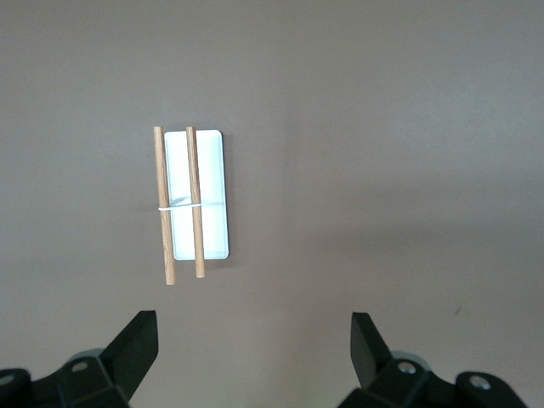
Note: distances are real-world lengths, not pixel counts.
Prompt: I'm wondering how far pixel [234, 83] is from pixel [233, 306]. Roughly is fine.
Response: 42 centimetres

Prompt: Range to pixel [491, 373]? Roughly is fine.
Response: 66 centimetres

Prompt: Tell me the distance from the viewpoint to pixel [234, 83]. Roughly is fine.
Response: 59 centimetres

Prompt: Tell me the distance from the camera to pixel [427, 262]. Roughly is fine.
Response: 63 centimetres

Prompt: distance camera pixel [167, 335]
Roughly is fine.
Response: 66 centimetres

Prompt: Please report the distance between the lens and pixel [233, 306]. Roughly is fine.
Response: 65 centimetres

